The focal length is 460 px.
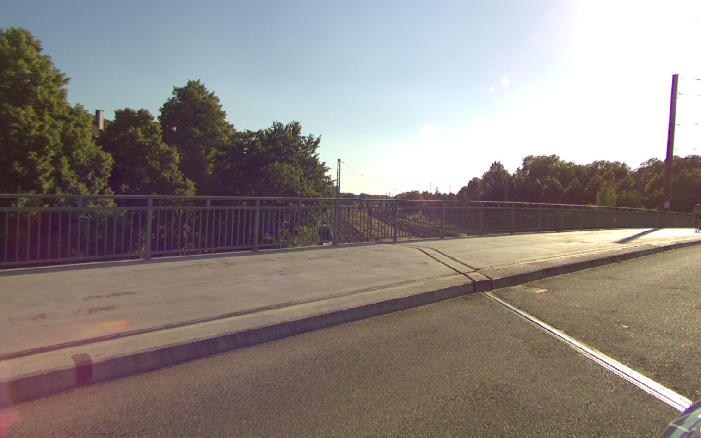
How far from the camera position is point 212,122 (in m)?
46.5

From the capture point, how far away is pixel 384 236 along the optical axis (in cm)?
1308

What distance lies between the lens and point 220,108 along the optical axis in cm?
4919

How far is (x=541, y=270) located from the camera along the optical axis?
936 cm

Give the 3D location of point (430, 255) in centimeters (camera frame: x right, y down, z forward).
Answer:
(174, 76, 1033)

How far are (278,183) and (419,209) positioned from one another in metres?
21.1

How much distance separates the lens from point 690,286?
877 cm

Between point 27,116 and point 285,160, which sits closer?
point 27,116

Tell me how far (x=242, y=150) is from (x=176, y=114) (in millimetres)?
16622

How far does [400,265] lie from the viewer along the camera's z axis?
872 centimetres

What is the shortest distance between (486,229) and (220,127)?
37.7 m

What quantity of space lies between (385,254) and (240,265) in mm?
3442

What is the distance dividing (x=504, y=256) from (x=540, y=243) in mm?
4007

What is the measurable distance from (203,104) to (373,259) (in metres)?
41.9

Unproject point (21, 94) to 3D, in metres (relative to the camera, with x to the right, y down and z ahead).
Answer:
(-20.15, -7.33, 26.32)

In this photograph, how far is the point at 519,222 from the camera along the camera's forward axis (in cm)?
1882

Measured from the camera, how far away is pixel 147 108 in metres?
37.0

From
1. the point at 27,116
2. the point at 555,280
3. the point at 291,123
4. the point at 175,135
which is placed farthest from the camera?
the point at 175,135

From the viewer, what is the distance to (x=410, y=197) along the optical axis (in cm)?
1386

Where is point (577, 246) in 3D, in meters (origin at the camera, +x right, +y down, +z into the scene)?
(6.33, 0.72, 13.46)

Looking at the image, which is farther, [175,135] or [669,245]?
[175,135]

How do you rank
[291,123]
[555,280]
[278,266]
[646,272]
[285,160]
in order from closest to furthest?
[278,266], [555,280], [646,272], [285,160], [291,123]

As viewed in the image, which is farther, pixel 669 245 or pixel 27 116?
pixel 27 116
